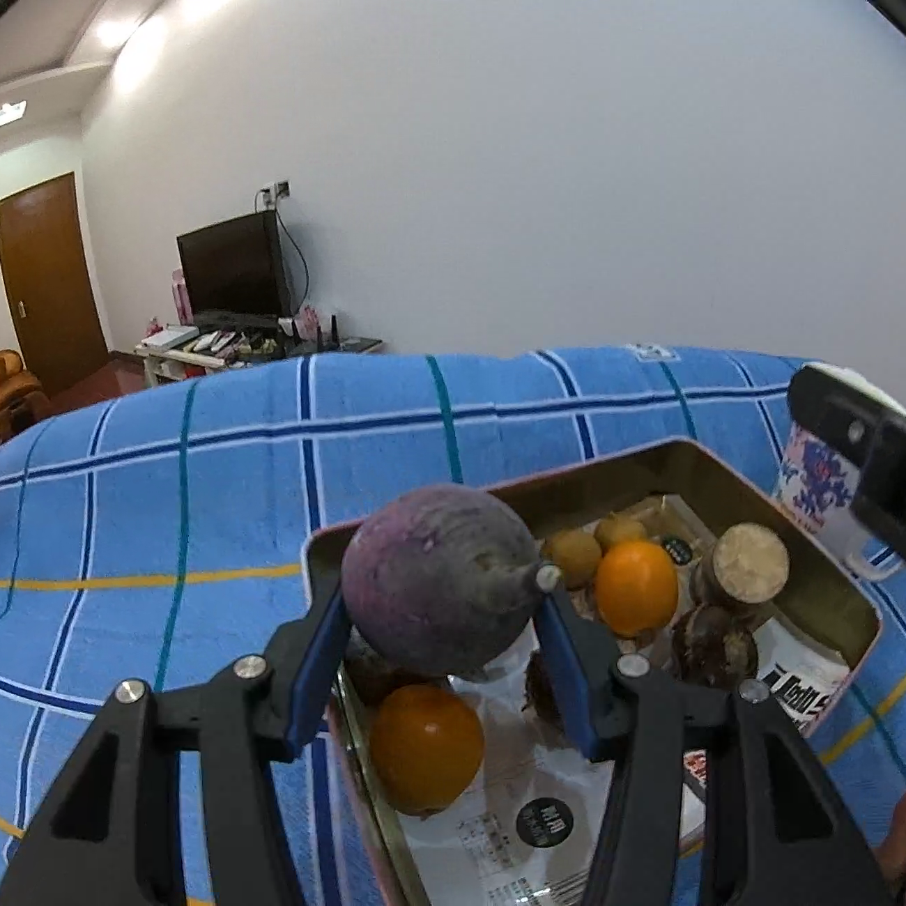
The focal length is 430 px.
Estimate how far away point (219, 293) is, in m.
1.611
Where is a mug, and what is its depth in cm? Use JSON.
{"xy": [808, 501], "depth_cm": 17.0}
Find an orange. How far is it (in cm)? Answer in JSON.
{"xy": [428, 737], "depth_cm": 10.5}
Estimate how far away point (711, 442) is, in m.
0.236
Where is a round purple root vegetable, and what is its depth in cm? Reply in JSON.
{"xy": [440, 589], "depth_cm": 8.9}
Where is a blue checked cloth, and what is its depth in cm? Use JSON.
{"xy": [134, 536], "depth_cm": 20.0}
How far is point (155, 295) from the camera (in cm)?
222.7
